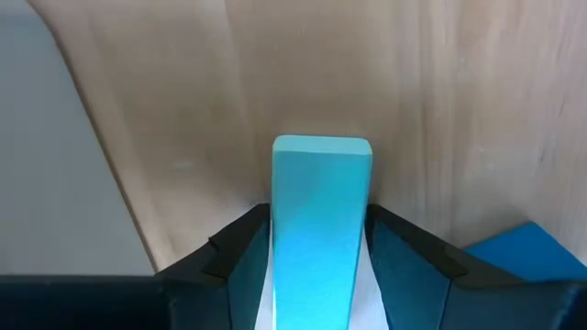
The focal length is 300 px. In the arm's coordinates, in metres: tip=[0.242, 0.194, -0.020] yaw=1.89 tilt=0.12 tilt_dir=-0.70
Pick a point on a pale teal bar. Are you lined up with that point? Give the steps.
Pale teal bar: at (320, 228)
Going straight down, the gripper lands at: (323, 219)
Offset right in the image ≈ -0.001 m
Offset up in the image ≈ 0.004 m
Image right, in the arm's axes = (cos(yaw), sin(yaw)) = (cos(1.89), sin(1.89)) = (-0.314, 0.949)
Image up, in the arm's axes = (-sin(yaw), cos(yaw)) = (-0.949, -0.314)
Move = offset right × image right + offset up × image up = -0.001 × (-0.314, 0.949) + 0.004 × (-0.949, -0.314) = (-0.003, -0.002) m
New position = tip + move = (0.242, 0.194) + (-0.003, -0.002) = (0.239, 0.192) m
Distance to move = √((-0.003)² + (-0.002)²) = 0.004 m
Lined up (within 0.02 m)? 0.004 < 0.02, so yes
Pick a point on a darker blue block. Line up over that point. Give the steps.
Darker blue block: at (514, 255)
Going straight down, the gripper lands at: (323, 219)
Offset right in the image ≈ 0.064 m
Offset up in the image ≈ -0.005 m
Image right, in the arm's axes = (cos(yaw), sin(yaw)) = (cos(1.89), sin(1.89)) = (-0.314, 0.949)
Image up, in the arm's axes = (-sin(yaw), cos(yaw)) = (-0.949, -0.314)
Move = offset right × image right + offset up × image up = 0.064 × (-0.314, 0.949) + (-0.005) × (-0.949, -0.314) = (-0.015, 0.062) m
New position = tip + move = (0.242, 0.194) + (-0.015, 0.062) = (0.227, 0.256) m
Distance to move = √((-0.015)² + 0.062²) = 0.064 m
Lined up to begin with (within 0.02 m)? 0.064 ≥ 0.02, so no
